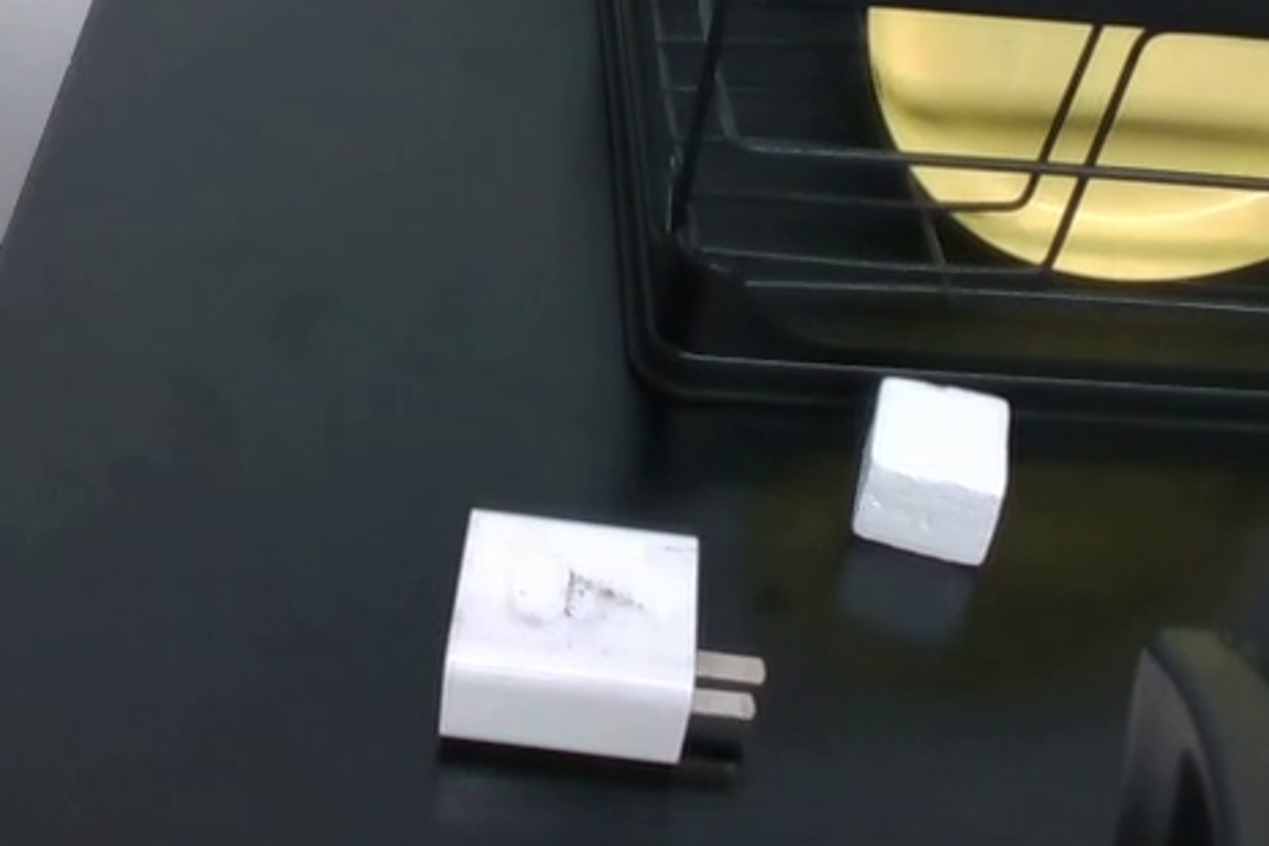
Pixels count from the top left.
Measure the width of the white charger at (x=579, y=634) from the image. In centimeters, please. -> 7.2 centimetres
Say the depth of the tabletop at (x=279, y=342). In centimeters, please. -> 46.4 centimetres
